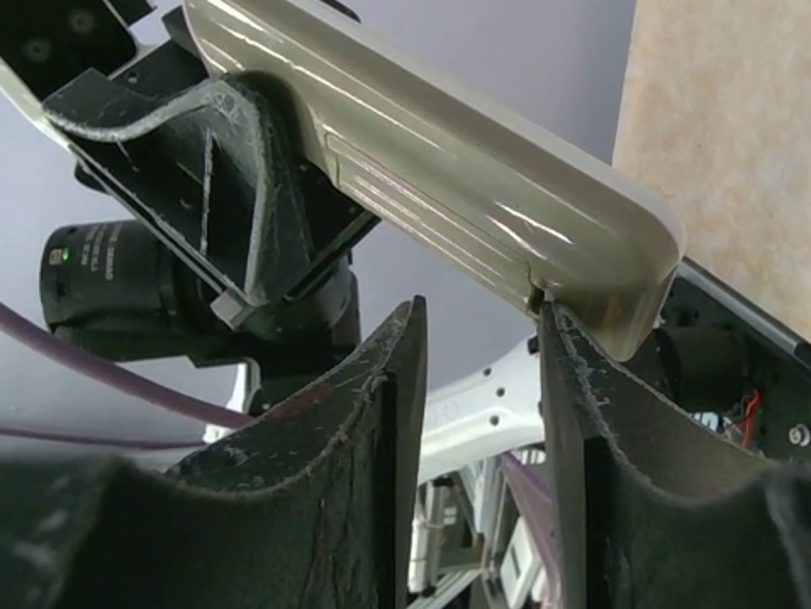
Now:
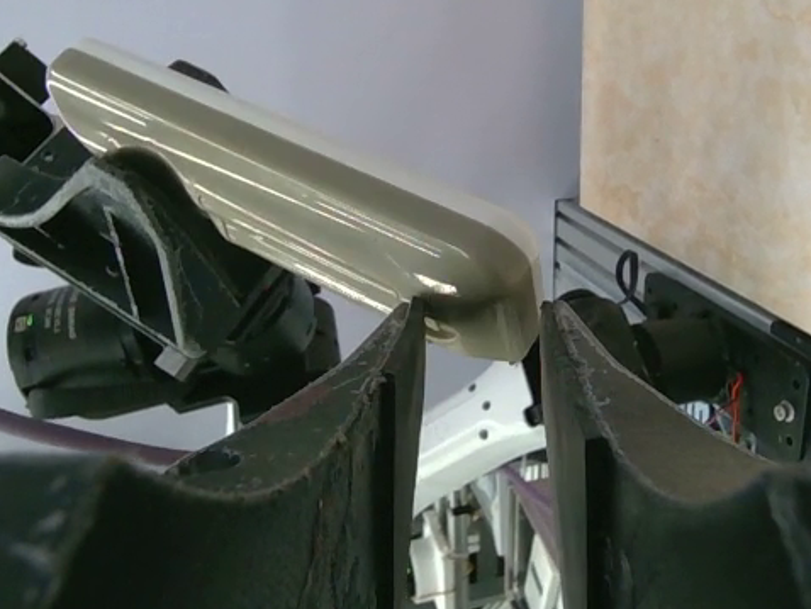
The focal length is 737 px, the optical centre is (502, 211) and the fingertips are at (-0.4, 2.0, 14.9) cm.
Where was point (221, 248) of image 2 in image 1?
[313, 196]
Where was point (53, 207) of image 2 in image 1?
[149, 124]
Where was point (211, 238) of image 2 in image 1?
[307, 183]
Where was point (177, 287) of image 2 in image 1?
[265, 227]
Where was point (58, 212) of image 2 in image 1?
[151, 131]
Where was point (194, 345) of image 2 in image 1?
[260, 291]
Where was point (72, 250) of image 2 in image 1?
[146, 175]
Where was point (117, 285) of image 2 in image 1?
[191, 218]
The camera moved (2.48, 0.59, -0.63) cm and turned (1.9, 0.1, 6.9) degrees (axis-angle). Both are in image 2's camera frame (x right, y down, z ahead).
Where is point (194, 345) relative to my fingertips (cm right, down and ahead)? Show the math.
Same point in image 1: (260, 291)
Lens distortion: small
Without the rotation = (260, 291) rotated by (-1.9, -0.1, -6.9) degrees = (270, 345)
Disparity in x = 270 - 194 = 76 px
Pixels from centre = 270 - 502 = -232 px
Depth = (focal length * move right - pixels from centre * move ahead) / disparity = (737 * 2.48 - (-232) * (-0.63)) / 76 = (1827.76 - 146.16) / 76 = 1681.6 / 76 = 22.1 cm
Right of the camera = (x - centre x) * depth / focal length = (194 - 502) * 22.1 / 737 = -9.2 cm
Down from the camera = (y - centre y) * depth / focal length = (345 - 211) * 22.1 / 737 = 4.0 cm
Offset = (right, down, depth) - fingertips = (-9.2, 4.0, 22.1) - (-0.4, 2.0, 14.9) = (-8.8, 2.0, 7.2) cm
Between the fingers? no
